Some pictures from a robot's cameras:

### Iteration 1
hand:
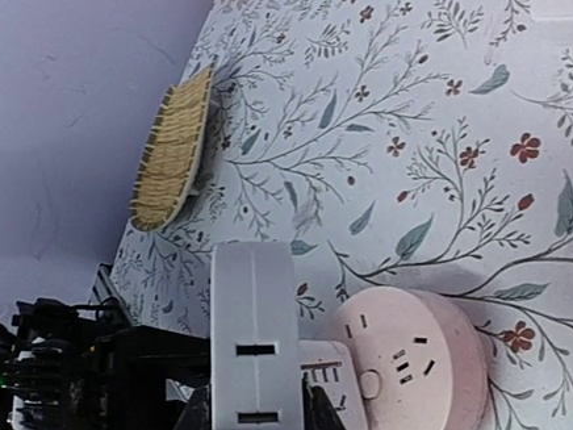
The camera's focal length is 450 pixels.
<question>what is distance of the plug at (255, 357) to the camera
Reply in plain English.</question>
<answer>The distance between the lens and the plug at (255, 357) is 80 millimetres.</answer>

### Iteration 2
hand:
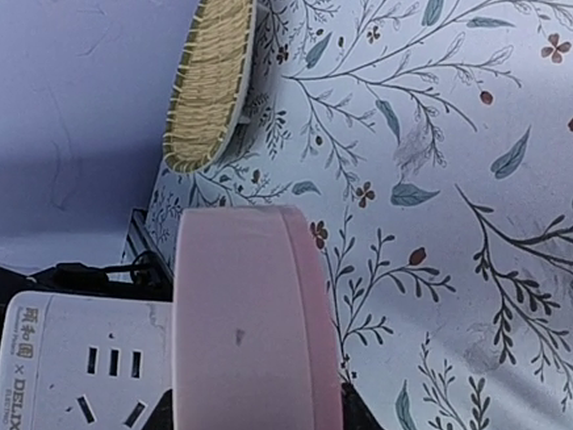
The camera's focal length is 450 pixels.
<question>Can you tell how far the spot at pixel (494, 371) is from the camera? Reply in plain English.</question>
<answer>From the lens, the spot at pixel (494, 371) is about 172 millimetres away.</answer>
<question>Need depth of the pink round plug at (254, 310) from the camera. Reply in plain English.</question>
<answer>The z-distance from the camera to the pink round plug at (254, 310) is 74 millimetres.</answer>
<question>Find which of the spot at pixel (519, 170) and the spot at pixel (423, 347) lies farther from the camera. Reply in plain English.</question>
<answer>In terms of distance to the camera, between the spot at pixel (519, 170) and the spot at pixel (423, 347) the larger belongs to the spot at pixel (423, 347).</answer>

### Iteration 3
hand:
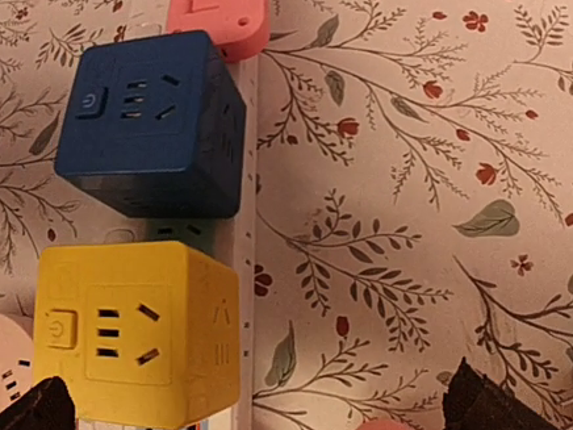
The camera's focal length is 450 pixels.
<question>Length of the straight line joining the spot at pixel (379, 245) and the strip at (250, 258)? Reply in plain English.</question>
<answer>Straight-line distance, the spot at pixel (379, 245) to the strip at (250, 258): 62 millimetres.</answer>
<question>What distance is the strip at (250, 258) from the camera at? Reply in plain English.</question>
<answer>Relative to the camera, the strip at (250, 258) sits at a depth of 210 millimetres.</answer>
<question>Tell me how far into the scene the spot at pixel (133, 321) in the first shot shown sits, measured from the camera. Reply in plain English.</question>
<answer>As far as I can tell, the spot at pixel (133, 321) in the first shot shown is 548 millimetres from the camera.</answer>

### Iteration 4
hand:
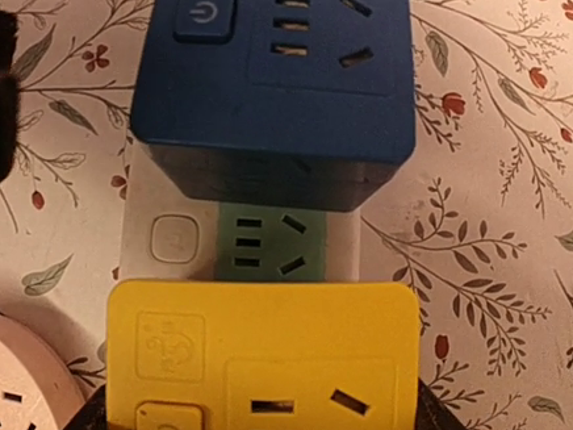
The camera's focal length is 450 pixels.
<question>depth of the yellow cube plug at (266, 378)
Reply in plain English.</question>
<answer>From where the picture was taken, the yellow cube plug at (266, 378) is about 77 millimetres away.</answer>
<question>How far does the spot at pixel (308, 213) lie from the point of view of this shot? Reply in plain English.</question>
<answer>In this image, the depth of the spot at pixel (308, 213) is roughly 141 millimetres.</answer>
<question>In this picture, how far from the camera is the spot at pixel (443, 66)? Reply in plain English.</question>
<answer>From where the picture was taken, the spot at pixel (443, 66) is about 187 millimetres away.</answer>

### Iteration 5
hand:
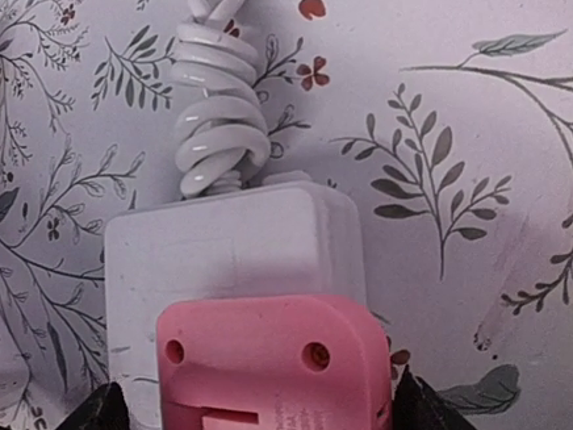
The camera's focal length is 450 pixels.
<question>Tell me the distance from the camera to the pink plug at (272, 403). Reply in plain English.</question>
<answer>From the lens, the pink plug at (272, 403) is about 87 millimetres away.</answer>
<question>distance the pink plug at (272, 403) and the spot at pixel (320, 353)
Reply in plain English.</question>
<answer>The actual distance between the pink plug at (272, 403) and the spot at pixel (320, 353) is close to 15 millimetres.</answer>
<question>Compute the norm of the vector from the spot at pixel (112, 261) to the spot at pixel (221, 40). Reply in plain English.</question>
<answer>The spot at pixel (112, 261) and the spot at pixel (221, 40) are 78 millimetres apart.</answer>
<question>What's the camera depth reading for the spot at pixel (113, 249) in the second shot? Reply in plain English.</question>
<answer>The distance from the camera to the spot at pixel (113, 249) in the second shot is 658 millimetres.</answer>
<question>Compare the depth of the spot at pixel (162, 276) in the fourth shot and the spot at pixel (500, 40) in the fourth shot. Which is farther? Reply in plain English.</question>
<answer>Between the spot at pixel (162, 276) in the fourth shot and the spot at pixel (500, 40) in the fourth shot, the more distant from the lens is the spot at pixel (500, 40) in the fourth shot.</answer>
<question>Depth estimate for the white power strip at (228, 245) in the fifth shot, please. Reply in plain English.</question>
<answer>The distance from the camera to the white power strip at (228, 245) in the fifth shot is 116 millimetres.</answer>
